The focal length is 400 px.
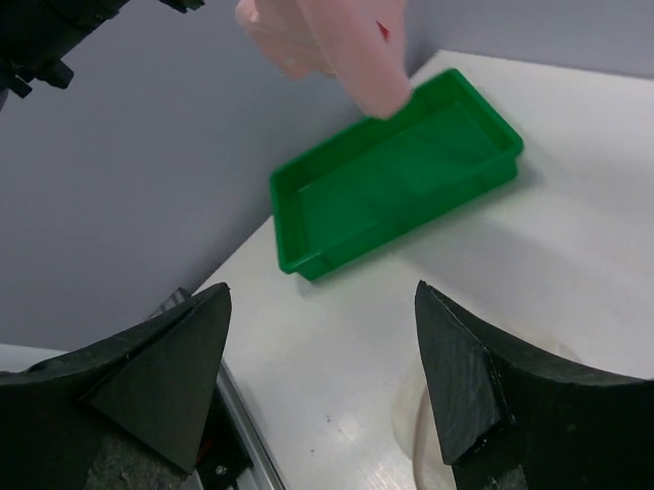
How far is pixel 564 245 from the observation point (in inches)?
18.17

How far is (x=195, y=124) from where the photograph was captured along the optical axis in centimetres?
67.7

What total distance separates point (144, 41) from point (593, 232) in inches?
25.85

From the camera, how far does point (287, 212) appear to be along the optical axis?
692 millimetres

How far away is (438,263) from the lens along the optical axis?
1.747ft

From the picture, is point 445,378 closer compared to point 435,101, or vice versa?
point 445,378

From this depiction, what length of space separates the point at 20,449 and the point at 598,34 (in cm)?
71.4

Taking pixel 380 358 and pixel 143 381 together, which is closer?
pixel 143 381

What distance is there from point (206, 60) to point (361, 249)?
0.395m

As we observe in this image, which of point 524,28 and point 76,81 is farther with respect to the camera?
point 524,28

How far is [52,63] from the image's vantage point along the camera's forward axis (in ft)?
0.981

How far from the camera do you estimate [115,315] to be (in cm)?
74.6

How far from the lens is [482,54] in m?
0.744

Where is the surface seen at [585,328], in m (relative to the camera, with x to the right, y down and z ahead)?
(0.253, 0.087, 0.403)

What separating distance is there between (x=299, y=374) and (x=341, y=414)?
0.089 meters

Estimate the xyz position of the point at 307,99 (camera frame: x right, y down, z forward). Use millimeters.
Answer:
(-54, -274, 765)

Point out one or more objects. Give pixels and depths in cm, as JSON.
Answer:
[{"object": "green tray", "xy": [392, 174], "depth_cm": 66.9}]

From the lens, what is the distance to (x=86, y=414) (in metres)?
0.064
